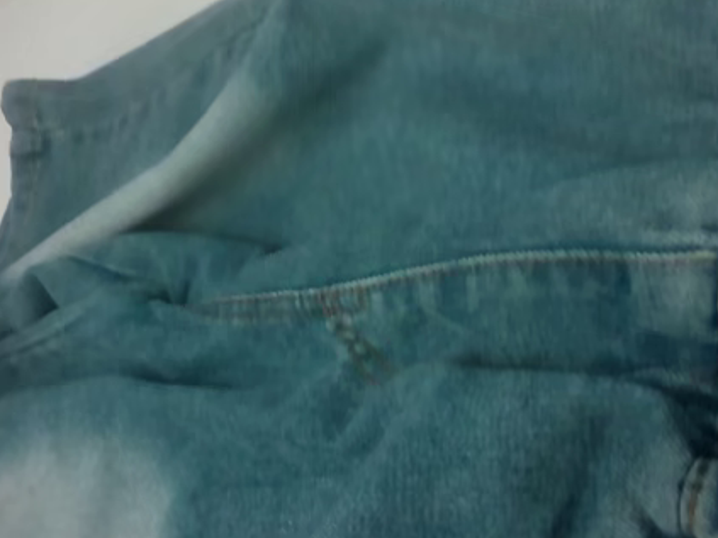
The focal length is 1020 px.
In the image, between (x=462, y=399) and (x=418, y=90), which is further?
(x=418, y=90)

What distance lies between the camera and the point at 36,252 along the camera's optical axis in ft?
1.476

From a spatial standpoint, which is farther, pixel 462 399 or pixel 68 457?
pixel 68 457

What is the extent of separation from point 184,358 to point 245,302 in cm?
3.2

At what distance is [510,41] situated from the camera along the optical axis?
311 millimetres

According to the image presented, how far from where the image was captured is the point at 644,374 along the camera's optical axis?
249 millimetres

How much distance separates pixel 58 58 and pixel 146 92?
156mm

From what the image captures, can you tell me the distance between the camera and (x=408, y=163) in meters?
0.337

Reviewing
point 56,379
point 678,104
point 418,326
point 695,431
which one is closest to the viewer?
point 695,431

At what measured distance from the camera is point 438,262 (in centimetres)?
31.1

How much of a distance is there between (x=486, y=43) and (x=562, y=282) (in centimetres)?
8.7

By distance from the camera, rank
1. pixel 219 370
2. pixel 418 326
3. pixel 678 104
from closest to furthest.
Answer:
pixel 678 104 < pixel 418 326 < pixel 219 370

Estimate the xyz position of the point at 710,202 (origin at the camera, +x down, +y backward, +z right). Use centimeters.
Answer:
(-1.6, -24.6, 8.3)

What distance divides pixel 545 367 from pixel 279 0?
183mm

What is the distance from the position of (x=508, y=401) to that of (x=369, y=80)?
14.1 cm

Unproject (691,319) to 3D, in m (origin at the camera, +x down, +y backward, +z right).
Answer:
(0.012, -0.242, 0.078)

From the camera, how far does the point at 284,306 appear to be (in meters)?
0.353

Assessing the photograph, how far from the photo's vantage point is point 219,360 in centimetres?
36.4

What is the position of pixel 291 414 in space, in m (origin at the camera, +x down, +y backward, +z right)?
(0.047, -0.329, -0.022)

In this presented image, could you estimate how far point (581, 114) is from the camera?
29.0cm

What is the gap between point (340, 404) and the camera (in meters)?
0.317

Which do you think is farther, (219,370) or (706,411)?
(219,370)

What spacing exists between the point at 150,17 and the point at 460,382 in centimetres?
36.3
